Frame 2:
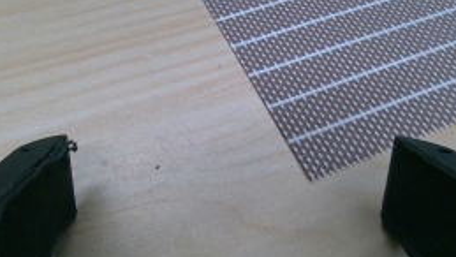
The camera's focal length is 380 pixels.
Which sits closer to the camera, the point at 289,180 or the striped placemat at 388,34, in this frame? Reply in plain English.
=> Weighing the point at 289,180 against the striped placemat at 388,34 for camera distance, the nearer is the point at 289,180.
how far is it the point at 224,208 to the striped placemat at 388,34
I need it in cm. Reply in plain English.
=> Measured in 3D, the distance from the point at 224,208 to the striped placemat at 388,34 is 8.4 centimetres.
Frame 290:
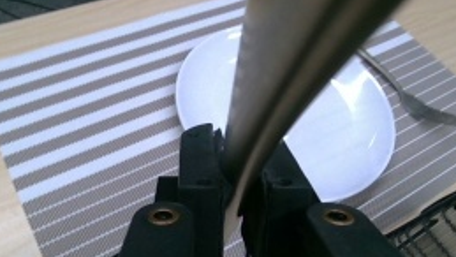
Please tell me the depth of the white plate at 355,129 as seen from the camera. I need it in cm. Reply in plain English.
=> The range from the camera to the white plate at 355,129 is 36.2 centimetres.
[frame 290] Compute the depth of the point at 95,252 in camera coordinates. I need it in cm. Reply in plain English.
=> The distance from the camera to the point at 95,252 is 26.2 centimetres.
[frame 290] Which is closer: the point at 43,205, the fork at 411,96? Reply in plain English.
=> Of the point at 43,205 and the fork at 411,96, the one in front from the camera's view is the point at 43,205.
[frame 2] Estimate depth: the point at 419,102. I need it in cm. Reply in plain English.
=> The point at 419,102 is at a depth of 12.1 centimetres.
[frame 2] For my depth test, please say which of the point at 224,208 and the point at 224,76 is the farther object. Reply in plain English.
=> Of the point at 224,208 and the point at 224,76, the one sitting further away is the point at 224,76.
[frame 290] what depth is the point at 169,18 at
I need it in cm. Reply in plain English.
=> In camera coordinates, the point at 169,18 has a depth of 41.6 centimetres.
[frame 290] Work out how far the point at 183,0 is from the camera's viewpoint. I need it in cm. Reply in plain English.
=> The distance from the camera to the point at 183,0 is 43.7 centimetres.
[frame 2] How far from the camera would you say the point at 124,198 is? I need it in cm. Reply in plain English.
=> The distance from the camera to the point at 124,198 is 9.9 centimetres.
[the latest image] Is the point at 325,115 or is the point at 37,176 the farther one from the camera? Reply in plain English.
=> When the point at 325,115 and the point at 37,176 are compared by camera distance, the farther is the point at 325,115.
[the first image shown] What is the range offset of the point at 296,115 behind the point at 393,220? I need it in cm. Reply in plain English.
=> The additional distance from the camera to the point at 296,115, beyond the point at 393,220, is 2.1 centimetres.
